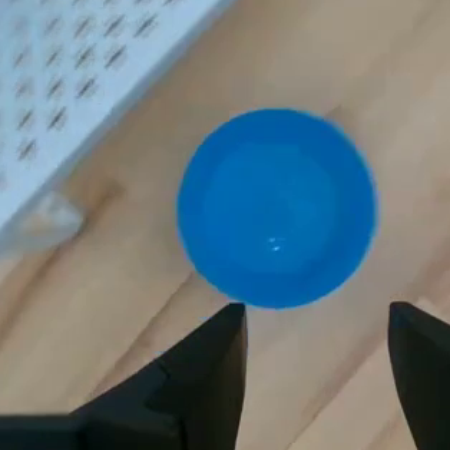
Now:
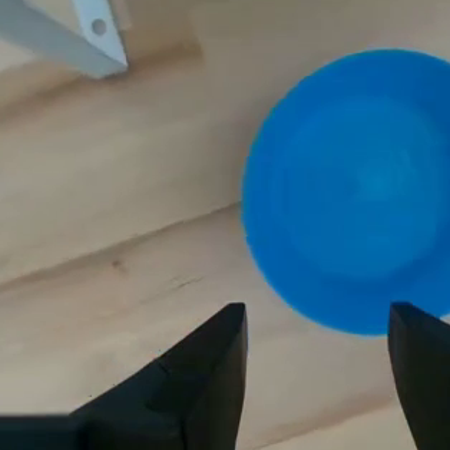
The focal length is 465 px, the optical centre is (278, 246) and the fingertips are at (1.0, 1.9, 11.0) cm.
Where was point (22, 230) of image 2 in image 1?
[74, 359]
